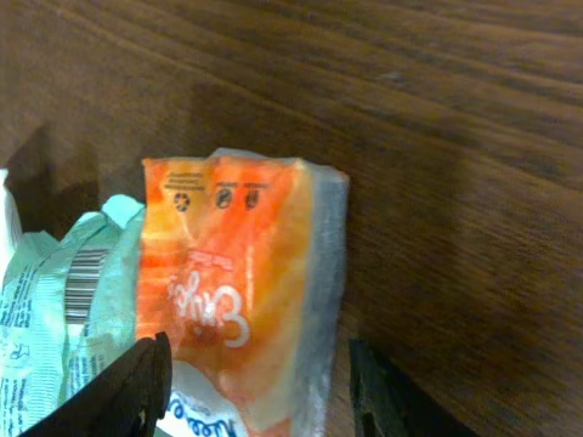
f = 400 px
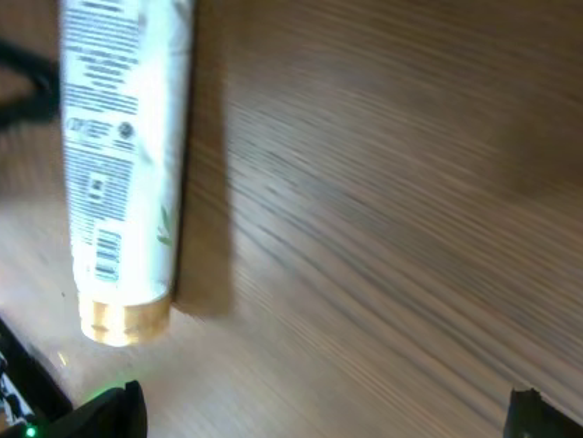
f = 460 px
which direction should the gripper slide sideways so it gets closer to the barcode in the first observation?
Left.
